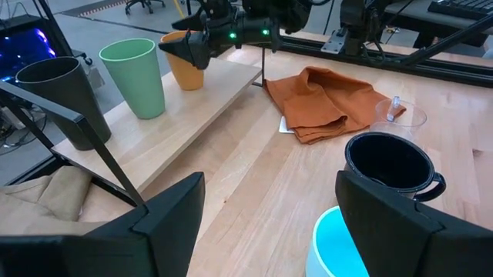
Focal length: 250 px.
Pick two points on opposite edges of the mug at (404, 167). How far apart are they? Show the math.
Actual size ≈ 13.0 cm
Edge pixels: (348, 142), (445, 185)
Apparent size = √((445 − 348)² + (185 − 142)²) = 106 px
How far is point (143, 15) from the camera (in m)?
3.985
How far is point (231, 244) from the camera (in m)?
0.327
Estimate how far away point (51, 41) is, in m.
1.885
